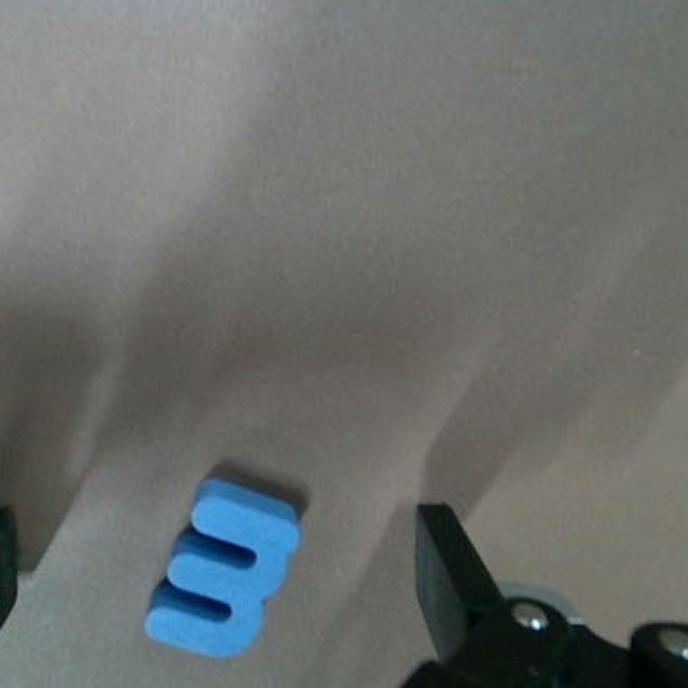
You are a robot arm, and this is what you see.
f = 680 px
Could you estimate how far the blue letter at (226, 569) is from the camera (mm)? 145 mm.
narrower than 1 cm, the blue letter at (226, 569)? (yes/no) No.
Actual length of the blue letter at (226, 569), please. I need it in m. 0.04 m.
